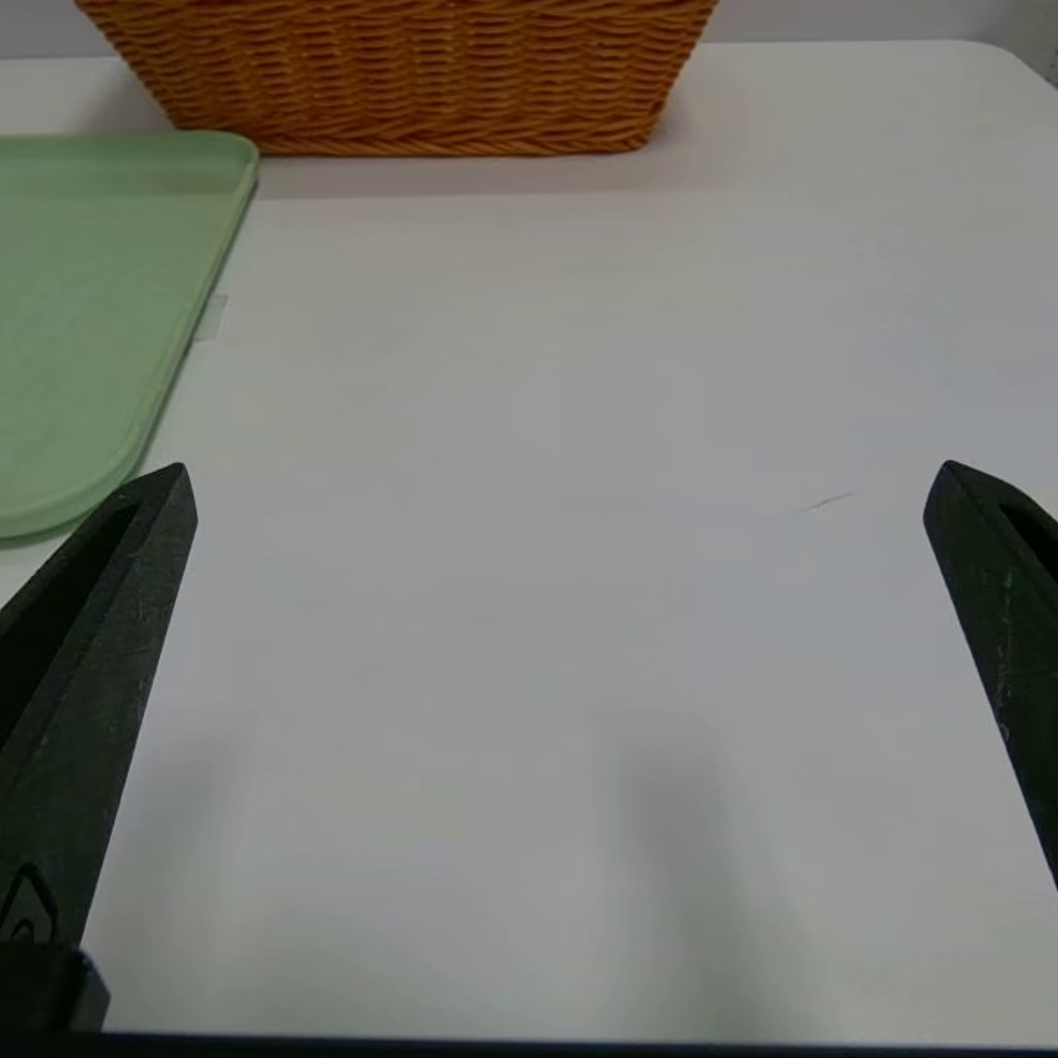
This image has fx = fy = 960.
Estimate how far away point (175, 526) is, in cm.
12.1
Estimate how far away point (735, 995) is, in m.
0.168
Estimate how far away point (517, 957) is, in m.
0.174
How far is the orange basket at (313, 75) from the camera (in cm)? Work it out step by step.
Actual span ~ 23.4 cm
Opposite edges: (138, 77), (676, 77)
Span in the image = 676 - 138 = 538 px
Depth = focal length * actual span / span in the image = 960 * 23.4 / 538 = 41.8 cm
